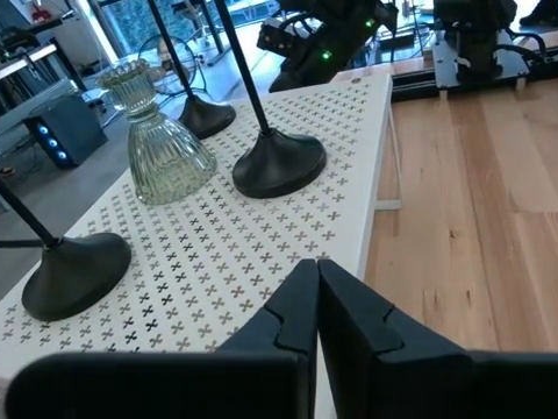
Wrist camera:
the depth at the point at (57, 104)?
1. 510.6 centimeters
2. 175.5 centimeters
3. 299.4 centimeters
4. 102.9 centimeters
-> 3. 299.4 centimeters
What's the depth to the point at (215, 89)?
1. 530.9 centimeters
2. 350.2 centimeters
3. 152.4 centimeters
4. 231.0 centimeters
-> 2. 350.2 centimeters
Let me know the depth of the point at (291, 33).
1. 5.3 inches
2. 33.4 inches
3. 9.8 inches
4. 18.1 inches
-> 4. 18.1 inches
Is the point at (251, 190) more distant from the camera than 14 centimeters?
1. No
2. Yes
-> 2. Yes
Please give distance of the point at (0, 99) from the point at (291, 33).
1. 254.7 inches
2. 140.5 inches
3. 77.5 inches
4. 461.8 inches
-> 2. 140.5 inches
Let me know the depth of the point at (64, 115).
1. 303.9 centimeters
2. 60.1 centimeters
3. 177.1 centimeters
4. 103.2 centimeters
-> 1. 303.9 centimeters
